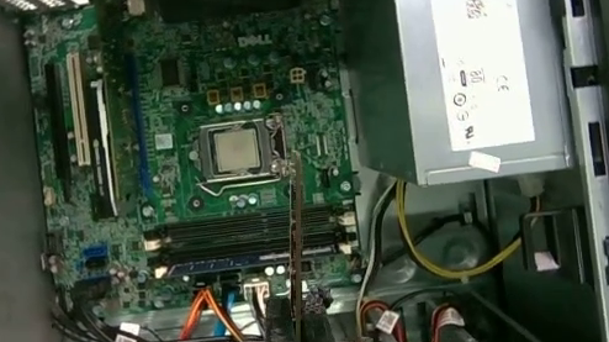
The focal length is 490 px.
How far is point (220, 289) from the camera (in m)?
0.369
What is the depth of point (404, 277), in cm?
39.3
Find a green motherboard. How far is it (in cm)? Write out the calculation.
Position in the image: (171, 126)
Edge pixels: (41, 162), (346, 131)
Span in pixels = √((346 - 41)² + (162 - 131)²) = 307 px
Real span ≈ 24.1 cm
Distance from the camera = focal length · real span / span in pixels = 490 · 24.1 / 307 = 38.5 cm
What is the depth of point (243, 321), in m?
0.362
